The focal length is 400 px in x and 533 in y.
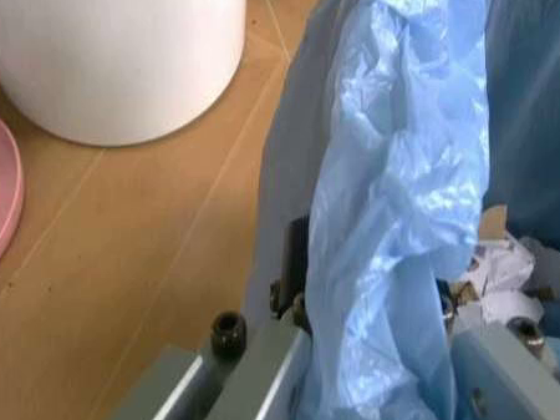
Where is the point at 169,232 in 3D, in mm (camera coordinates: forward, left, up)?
(508, 133, -21)

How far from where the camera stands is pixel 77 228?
0.501 m

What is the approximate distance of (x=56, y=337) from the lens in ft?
1.482

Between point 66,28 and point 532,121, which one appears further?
point 66,28

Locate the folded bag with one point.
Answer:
(388,221)

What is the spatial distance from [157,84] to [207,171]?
10.2cm

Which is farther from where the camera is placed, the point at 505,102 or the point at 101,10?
the point at 101,10

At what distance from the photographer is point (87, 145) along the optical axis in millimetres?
544

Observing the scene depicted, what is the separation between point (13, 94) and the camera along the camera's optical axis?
520 millimetres

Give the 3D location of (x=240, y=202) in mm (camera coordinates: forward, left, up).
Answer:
(531, 49, 7)

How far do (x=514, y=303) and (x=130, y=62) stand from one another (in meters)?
0.412

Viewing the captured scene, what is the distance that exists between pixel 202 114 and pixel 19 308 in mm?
276

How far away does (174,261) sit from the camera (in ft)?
1.623

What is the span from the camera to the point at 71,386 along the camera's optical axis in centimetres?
43.4

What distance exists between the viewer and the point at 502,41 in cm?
18.8

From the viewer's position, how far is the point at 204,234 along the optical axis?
51.0 centimetres

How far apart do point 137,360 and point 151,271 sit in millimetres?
78
